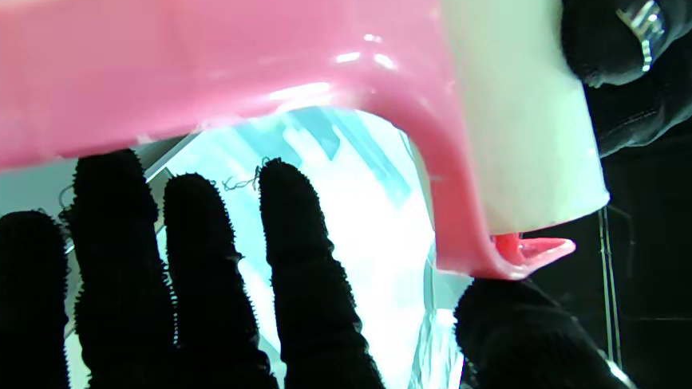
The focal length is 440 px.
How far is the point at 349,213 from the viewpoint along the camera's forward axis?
34.25 inches

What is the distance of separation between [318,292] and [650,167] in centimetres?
367.9

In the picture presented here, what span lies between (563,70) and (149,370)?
0.12 meters

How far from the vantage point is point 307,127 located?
0.82 metres

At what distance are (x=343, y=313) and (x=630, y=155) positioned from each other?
12.393 feet

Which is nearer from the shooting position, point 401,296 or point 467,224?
point 467,224

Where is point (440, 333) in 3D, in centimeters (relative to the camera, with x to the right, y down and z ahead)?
(22.0, 33.4, 108.9)

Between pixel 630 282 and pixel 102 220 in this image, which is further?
pixel 630 282

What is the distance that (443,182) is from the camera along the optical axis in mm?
105

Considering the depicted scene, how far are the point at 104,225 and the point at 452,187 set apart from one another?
3.10 inches

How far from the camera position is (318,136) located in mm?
841

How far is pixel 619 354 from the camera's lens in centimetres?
258.4

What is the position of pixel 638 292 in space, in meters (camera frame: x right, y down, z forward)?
(1.610, 0.557, 2.739)

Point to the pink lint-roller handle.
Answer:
(132, 72)

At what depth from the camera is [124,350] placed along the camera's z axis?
0.279 ft

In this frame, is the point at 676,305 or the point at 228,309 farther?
the point at 676,305

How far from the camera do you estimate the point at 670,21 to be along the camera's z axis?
0.355 ft

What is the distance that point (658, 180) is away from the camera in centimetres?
312.2
